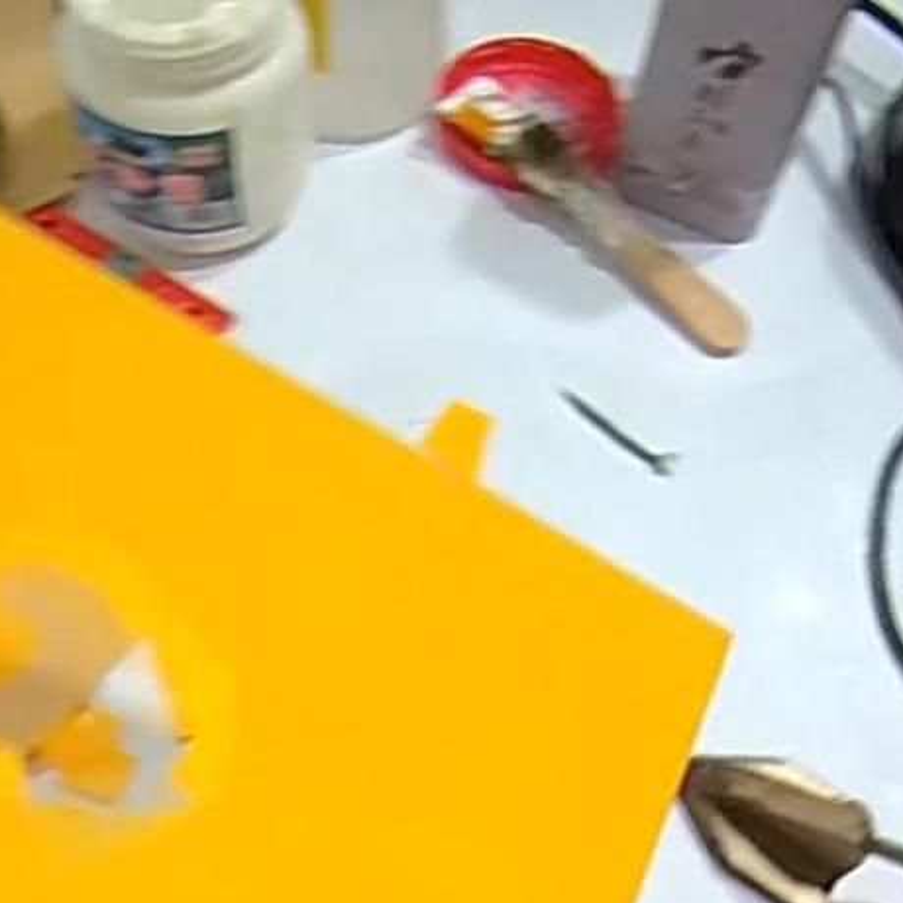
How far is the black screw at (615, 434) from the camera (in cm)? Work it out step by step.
Edge pixels: (559, 393), (675, 463)
Actual span ≈ 4.5 cm
Span in the image = √((675 − 559)² + (463 − 393)²) = 135 px
Focal length ≈ 1270 px
Distance from the camera = focal length × actual span ÷ span in the image = 1270 × 4.5 ÷ 135 = 42.3 cm
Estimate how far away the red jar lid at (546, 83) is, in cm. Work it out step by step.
Edge pixels: (433, 122), (622, 122)
Actual span ≈ 7.1 cm
Span in the image = 622 − 433 = 189 px
Distance from the camera = focal length × actual span ÷ span in the image = 1270 × 7.1 ÷ 189 = 47.7 cm
